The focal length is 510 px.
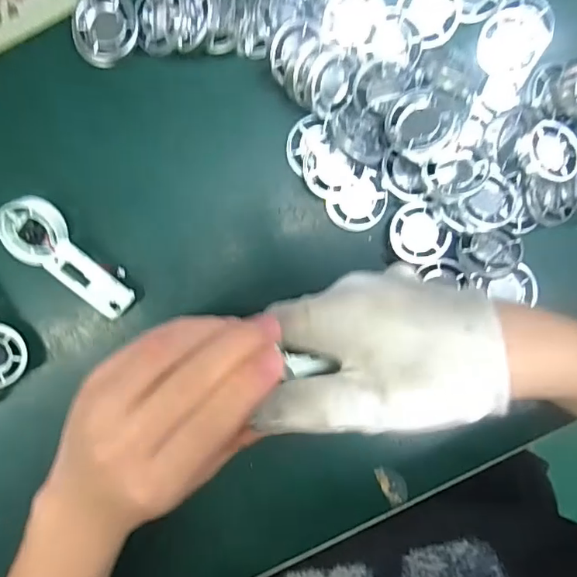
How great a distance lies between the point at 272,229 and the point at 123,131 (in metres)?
0.123

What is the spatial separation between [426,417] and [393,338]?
0.127ft

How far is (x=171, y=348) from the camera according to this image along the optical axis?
224mm

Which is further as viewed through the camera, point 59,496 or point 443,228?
point 443,228

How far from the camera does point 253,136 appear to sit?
0.353 m

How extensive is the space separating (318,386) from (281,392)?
0.65 inches

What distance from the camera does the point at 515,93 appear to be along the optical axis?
0.335 meters

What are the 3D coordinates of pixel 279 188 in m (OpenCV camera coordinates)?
(-0.007, -0.070, 0.358)

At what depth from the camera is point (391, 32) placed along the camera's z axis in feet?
1.056

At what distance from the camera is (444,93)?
0.319m

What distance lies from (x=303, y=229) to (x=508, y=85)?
157 mm

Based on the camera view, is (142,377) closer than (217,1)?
Yes

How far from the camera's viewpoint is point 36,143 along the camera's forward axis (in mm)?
345

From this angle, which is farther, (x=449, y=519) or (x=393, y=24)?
(x=449, y=519)

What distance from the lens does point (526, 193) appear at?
0.335 meters

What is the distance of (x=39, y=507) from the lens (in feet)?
0.895

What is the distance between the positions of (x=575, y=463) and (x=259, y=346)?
2.134 feet

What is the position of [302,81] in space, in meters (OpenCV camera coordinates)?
(0.008, -0.125, 0.311)

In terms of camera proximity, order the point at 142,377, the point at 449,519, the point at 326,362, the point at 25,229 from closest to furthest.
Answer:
the point at 142,377, the point at 326,362, the point at 25,229, the point at 449,519

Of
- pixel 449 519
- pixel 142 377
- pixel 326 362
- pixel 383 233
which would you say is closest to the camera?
pixel 142 377

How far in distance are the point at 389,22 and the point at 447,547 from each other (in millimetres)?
378

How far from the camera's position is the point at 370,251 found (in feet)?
1.139

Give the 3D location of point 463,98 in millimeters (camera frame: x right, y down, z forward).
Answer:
(107, -117, 324)
